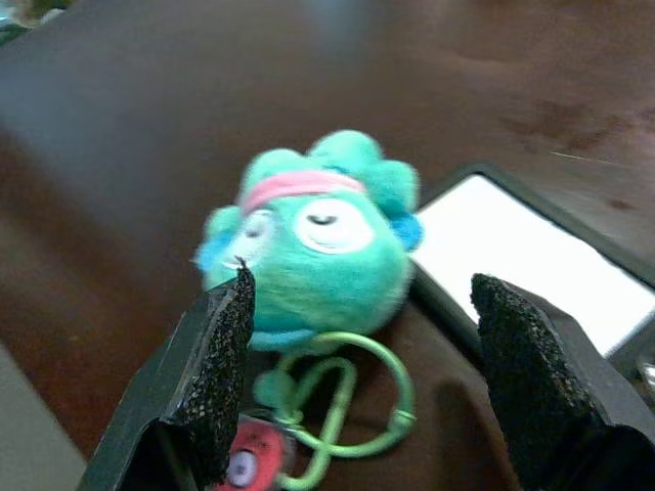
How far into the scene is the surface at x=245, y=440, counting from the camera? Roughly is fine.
12cm
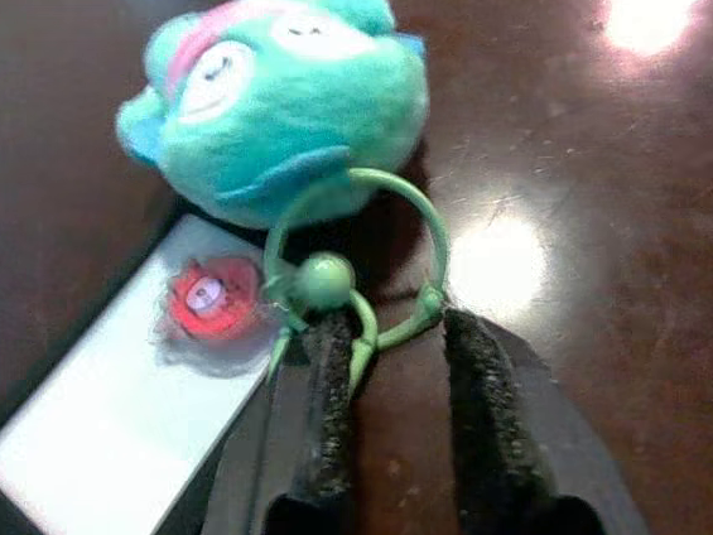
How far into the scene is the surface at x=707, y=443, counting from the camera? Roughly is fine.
10cm
